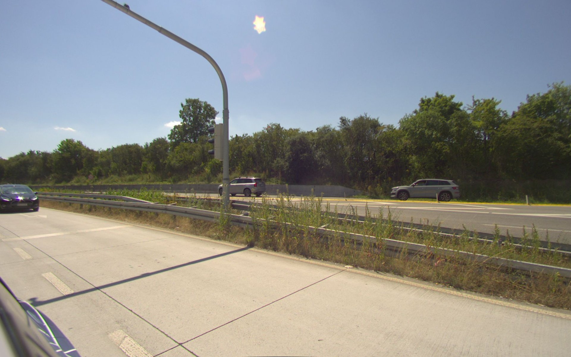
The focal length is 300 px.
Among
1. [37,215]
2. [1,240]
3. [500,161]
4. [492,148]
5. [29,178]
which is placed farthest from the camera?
[29,178]

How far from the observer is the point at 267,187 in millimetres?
26247

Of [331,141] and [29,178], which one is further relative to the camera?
[29,178]

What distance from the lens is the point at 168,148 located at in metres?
44.7

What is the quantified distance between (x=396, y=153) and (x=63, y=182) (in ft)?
203

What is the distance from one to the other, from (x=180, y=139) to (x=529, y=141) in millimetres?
44769

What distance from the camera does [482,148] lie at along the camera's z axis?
2813cm

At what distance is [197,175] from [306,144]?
16445mm

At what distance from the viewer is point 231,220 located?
8233 mm

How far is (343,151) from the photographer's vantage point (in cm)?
3144

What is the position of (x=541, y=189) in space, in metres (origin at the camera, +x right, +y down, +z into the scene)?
(22.07, 0.98, 25.14)

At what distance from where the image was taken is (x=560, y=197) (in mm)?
23370

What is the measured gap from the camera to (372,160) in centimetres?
2972

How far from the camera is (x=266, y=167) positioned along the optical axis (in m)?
34.0

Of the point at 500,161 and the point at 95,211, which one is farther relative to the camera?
the point at 500,161

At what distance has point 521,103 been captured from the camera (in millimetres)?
29778

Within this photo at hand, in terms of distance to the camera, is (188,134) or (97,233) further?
(188,134)

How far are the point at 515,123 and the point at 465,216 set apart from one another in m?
20.5

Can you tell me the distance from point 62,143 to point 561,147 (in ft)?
260

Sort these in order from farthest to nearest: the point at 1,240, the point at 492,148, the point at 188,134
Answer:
the point at 188,134, the point at 492,148, the point at 1,240

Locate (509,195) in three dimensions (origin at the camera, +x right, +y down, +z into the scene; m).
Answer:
(19.06, 1.47, 24.79)

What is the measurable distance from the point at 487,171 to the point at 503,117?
4874 millimetres

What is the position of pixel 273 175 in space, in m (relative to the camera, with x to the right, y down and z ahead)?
(-0.81, -0.16, 33.26)
